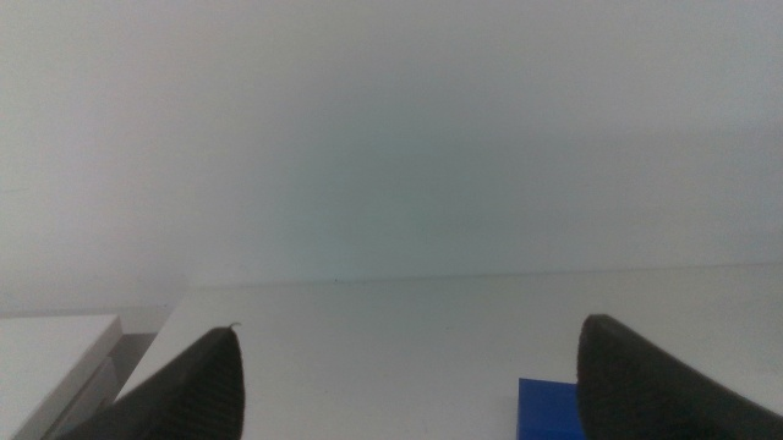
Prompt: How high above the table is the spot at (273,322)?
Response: 0.0 centimetres.

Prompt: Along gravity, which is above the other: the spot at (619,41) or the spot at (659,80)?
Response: The spot at (619,41).

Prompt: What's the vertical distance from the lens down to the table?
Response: 29.3 centimetres.

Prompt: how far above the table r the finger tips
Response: 22.3 centimetres.

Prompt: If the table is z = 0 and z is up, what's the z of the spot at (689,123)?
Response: 17.6 centimetres.

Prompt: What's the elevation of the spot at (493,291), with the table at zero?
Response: 0.0 centimetres.

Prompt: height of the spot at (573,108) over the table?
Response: 19.7 centimetres.

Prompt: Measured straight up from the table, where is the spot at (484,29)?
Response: 27.9 centimetres.

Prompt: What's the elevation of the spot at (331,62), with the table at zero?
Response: 25.1 centimetres.

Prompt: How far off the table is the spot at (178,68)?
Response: 24.8 centimetres.

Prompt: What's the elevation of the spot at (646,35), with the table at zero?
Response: 26.9 centimetres.

